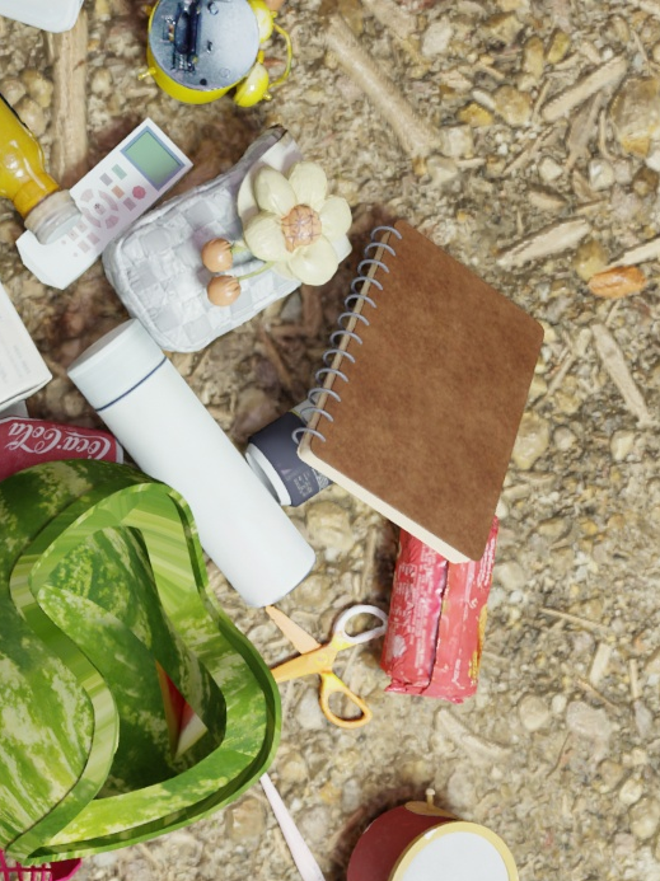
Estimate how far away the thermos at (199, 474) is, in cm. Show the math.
Edges: (96, 341), (291, 590)
Real size across the line of sight ≈ 23.4 cm
Size in pixels = √((291 - 96)² + (590 - 341)²) = 316 px
Focal length ≈ 1170 px
Depth = focal length × real size / size in pixels = 1170 × 23.4 / 316 = 86.6 cm
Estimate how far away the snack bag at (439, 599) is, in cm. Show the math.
Edges: (494, 519), (470, 696)
Real size across the line of sight ≈ 13.8 cm
Size in pixels = √((494 - 470)² + (696 - 519)²) = 179 px
Depth = focal length × real size / size in pixels = 1170 × 13.8 / 179 = 90.2 cm
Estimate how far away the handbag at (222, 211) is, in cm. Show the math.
Edges: (148, 333), (344, 199)
Real size across the line of sight ≈ 17.2 cm
Size in pixels = √((344 - 148)² + (333 - 199)²) = 237 px
Depth = focal length × real size / size in pixels = 1170 × 17.2 / 237 = 84.9 cm
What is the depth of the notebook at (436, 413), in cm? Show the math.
Edges: (471, 270), (377, 513)
Real size across the line of sight ≈ 19.3 cm
Size in pixels = √((471 - 377)² + (513 - 270)²) = 261 px
Depth = focal length × real size / size in pixels = 1170 × 19.3 / 261 = 86.5 cm
